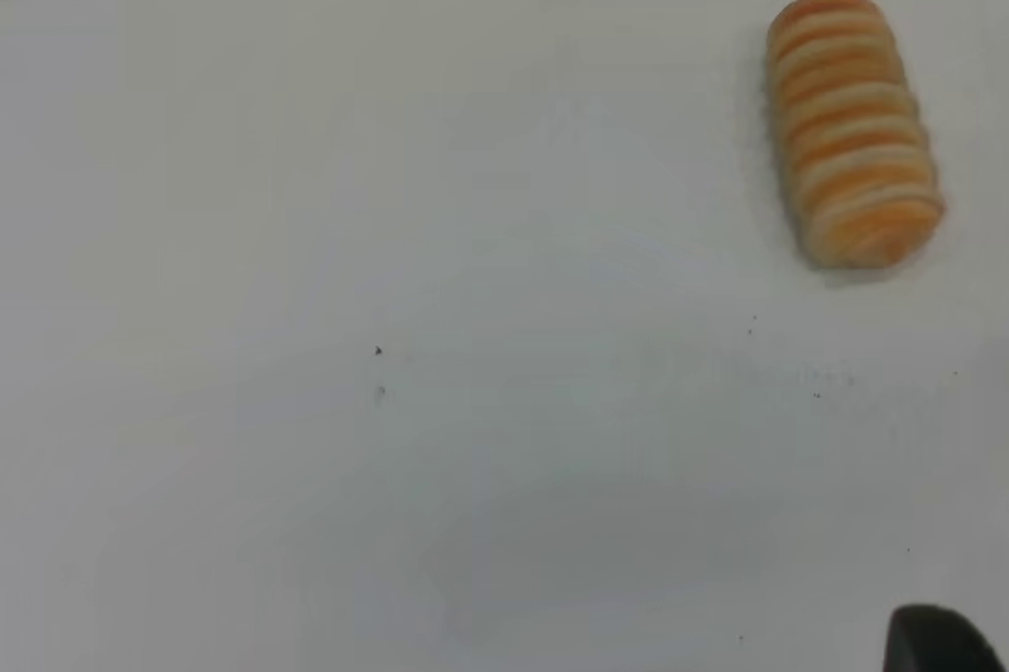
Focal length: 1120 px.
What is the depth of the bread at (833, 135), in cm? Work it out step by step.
Real size ≈ 6.3 cm
Opposite edges: (778, 150), (920, 113)
Apparent size = √((920 − 778)² + (150 − 113)²) = 147 px
Depth = focal length × real size / apparent size = 1120 × 6.3 / 147 = 48.0 cm
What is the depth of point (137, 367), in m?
0.502
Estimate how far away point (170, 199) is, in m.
0.543
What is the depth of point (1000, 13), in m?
0.569
